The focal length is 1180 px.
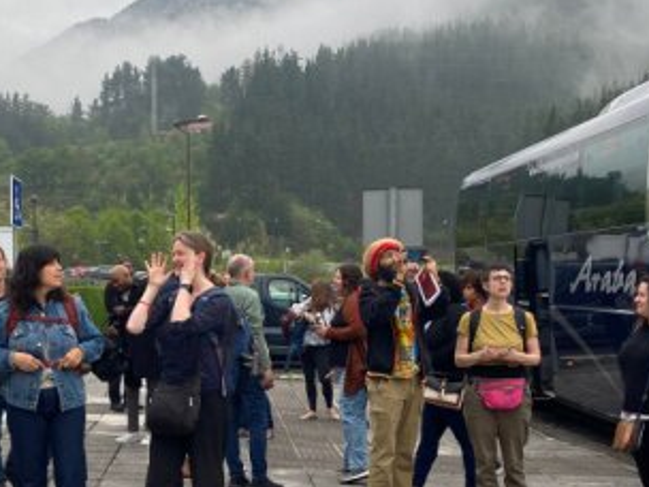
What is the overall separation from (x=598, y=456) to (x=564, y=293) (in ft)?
8.08

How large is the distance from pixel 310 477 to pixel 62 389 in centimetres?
431

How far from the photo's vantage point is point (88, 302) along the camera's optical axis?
33.5m

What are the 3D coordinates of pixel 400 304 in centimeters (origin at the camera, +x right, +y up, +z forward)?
(48, -39, 758)

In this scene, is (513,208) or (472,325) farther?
(513,208)

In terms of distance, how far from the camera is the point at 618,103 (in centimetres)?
1423

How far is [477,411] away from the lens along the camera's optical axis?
771 cm

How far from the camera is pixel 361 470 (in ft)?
31.8

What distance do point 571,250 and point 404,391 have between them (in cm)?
694

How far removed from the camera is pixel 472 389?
7.74 meters

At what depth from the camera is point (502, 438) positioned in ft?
25.2

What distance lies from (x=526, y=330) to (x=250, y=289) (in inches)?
108

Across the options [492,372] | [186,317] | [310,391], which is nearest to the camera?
[186,317]

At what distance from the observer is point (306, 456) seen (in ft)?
37.4

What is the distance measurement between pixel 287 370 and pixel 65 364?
51.9ft

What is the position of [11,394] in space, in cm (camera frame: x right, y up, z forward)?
(-165, -79, 608)

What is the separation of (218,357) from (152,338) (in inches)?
14.3

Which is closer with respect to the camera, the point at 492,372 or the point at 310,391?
the point at 492,372

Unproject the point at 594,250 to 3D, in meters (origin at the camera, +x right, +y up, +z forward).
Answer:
(2.87, -0.10, 13.02)

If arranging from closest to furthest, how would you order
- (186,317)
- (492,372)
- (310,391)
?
1. (186,317)
2. (492,372)
3. (310,391)

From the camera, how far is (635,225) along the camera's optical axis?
11.5 metres

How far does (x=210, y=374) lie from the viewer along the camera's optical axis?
20.1 ft
